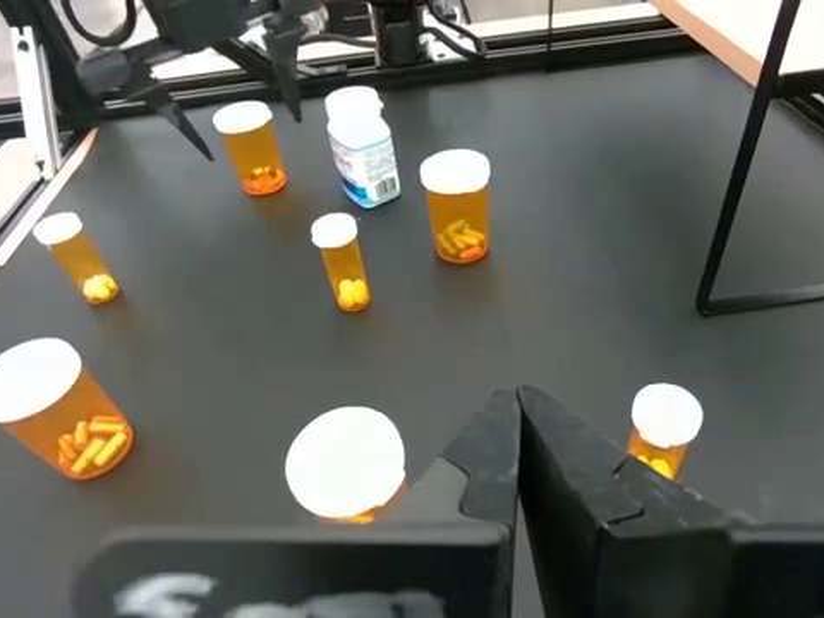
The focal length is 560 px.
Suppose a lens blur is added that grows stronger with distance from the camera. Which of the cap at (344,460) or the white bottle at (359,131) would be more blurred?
the white bottle

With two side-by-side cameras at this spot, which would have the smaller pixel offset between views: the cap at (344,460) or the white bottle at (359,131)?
the white bottle

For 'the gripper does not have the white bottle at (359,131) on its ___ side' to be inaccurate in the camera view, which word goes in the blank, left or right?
left

